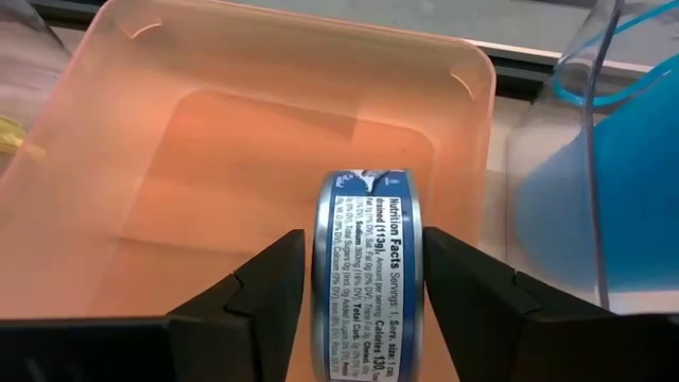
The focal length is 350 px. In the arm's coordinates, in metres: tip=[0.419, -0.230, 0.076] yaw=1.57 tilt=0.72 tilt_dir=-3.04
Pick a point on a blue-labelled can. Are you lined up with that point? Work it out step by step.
Blue-labelled can: pixel (368, 270)
Spot straight below the gripper: (371, 246)
Error right in the image ≈ -0.001 m
Error up in the image ≈ -0.008 m
Image right, in the arm's axes = (cos(yaw), sin(yaw)) = (cos(1.57), sin(1.57)) = (0.001, 1.000)
Image up, in the arm's axes = (-sin(yaw), cos(yaw)) = (-1.000, 0.001)
Move = error right * image right + error up * image up = -0.001 * (0.001, 1.000) + (-0.008) * (-1.000, 0.001) = (0.008, -0.001) m
Target = tip + move = (0.419, -0.230) + (0.008, -0.001) = (0.427, -0.231) m
Length of the move = sqrt(0.008^2 + (-0.001)^2) = 0.008 m
Lined up (within 0.02 m)? 0.008 < 0.02, so yes
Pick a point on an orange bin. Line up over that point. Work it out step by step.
Orange bin: pixel (192, 139)
Spot straight below the gripper: (371, 246)
Error right in the image ≈ -0.106 m
Error up in the image ≈ 0.081 m
Image right, in the arm's axes = (cos(yaw), sin(yaw)) = (cos(1.57), sin(1.57)) = (0.001, 1.000)
Image up, in the arm's axes = (-sin(yaw), cos(yaw)) = (-1.000, 0.001)
Move = error right * image right + error up * image up = -0.106 * (0.001, 1.000) + 0.081 * (-1.000, 0.001) = (-0.081, -0.106) m
Target = tip + move = (0.419, -0.230) + (-0.081, -0.106) = (0.338, -0.336) m
Length of the move = sqrt((-0.081)^2 + (-0.106)^2) = 0.133 m
Already lined up (within 0.02 m)? 0.133 >= 0.02, so no
